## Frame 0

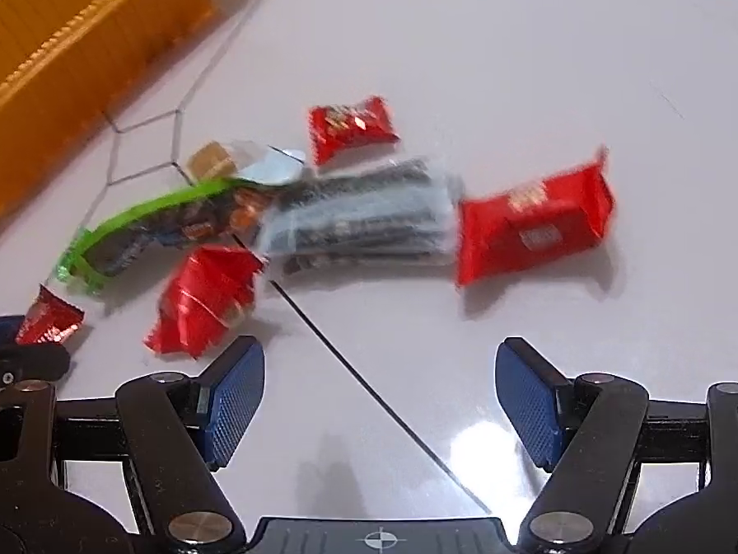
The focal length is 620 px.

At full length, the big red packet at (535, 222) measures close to 6.0 cm.
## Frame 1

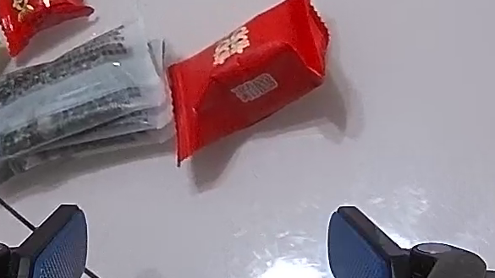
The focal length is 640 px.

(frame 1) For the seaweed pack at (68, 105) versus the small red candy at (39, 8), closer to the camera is the seaweed pack.
